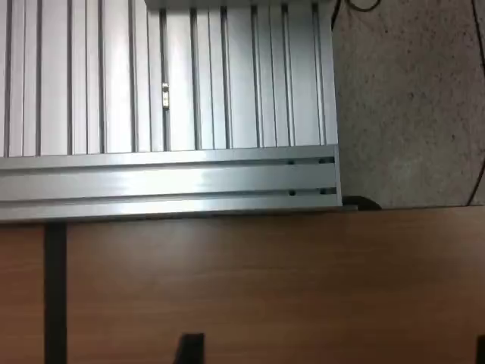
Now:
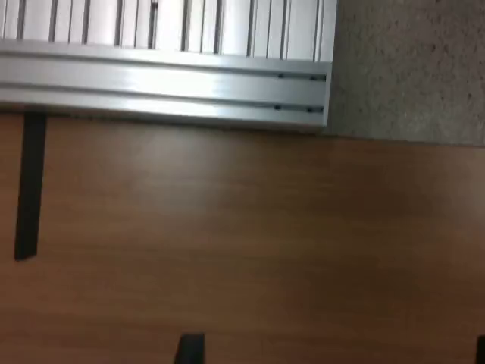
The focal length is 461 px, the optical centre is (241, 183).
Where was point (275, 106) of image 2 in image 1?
[288, 192]
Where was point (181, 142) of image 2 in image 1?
[199, 233]
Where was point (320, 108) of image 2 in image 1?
[333, 189]
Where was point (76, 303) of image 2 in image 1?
out of view
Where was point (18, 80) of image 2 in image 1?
[38, 195]
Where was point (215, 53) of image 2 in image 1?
[227, 148]
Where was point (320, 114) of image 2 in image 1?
[334, 196]
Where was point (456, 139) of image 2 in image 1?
[447, 179]
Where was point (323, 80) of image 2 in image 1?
[332, 162]
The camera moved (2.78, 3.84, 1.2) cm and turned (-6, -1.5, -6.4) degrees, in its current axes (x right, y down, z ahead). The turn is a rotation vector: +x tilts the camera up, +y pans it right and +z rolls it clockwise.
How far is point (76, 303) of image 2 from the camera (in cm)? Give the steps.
In image 1: out of view, so can't triangulate
Depth by eye ≈ 48.1 cm
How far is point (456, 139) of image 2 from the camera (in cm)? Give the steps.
In image 1: (447, 179)
Lens distortion: small
Without the rotation = (447, 179) rotated by (6, 1.5, 6.4) degrees = (464, 154)
Disparity in y = 154 - 139 = 15 px
Pixels from centre = 154 - 183 = -29 px
Depth = (focal length · move down - pixels from centre · move ahead) / disparity = (461 · 3.84 - (-29) · 1.2) / 15 = (1770.24 - (-34.8)) / 15 = 1805.04 / 15 = 120.3 cm
